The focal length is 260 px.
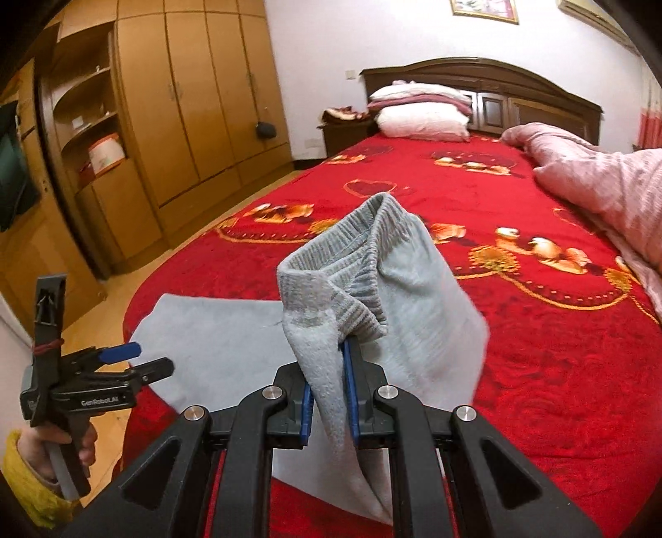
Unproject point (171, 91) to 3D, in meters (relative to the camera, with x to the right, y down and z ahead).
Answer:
(-1.104, -1.287, 1.133)

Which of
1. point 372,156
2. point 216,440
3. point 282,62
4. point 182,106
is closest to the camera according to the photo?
point 216,440

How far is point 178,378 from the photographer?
24.7cm

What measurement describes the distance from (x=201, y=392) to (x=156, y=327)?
0.530ft

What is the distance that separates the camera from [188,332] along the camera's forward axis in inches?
11.78

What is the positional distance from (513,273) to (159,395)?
49.3cm

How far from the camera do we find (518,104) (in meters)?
1.157

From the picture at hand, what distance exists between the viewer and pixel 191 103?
131.7 centimetres

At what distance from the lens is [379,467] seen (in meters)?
0.095

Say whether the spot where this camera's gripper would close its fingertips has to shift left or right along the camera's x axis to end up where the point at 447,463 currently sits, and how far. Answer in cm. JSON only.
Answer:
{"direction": "right", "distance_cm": 3.4}

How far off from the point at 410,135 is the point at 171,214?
1632 millimetres

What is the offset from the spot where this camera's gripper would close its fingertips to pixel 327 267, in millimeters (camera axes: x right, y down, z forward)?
(-3, -42, 0)

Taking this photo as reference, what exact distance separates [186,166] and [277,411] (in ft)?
6.358

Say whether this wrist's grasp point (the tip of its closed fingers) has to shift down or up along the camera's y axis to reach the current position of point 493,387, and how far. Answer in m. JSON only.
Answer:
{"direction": "down", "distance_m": 0.066}

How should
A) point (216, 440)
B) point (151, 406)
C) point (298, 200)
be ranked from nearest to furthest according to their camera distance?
point (216, 440) < point (151, 406) < point (298, 200)

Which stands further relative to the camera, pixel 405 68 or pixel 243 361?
pixel 405 68

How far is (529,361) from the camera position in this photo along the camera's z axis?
196 mm

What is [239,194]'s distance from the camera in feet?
6.589

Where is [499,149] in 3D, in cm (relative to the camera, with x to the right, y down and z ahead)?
(89.1, -68.5, 100.7)

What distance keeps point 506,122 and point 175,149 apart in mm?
2374

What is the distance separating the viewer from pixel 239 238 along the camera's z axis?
1.638 feet

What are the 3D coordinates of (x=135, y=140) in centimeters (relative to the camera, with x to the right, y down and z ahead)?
(-124.2, -87.4, 106.9)

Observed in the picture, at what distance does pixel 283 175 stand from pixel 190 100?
129.6cm

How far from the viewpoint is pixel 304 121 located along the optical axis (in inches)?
87.08

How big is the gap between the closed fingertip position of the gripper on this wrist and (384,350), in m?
0.028

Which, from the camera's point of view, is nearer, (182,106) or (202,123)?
(182,106)

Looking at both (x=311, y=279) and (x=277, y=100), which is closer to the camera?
(x=311, y=279)
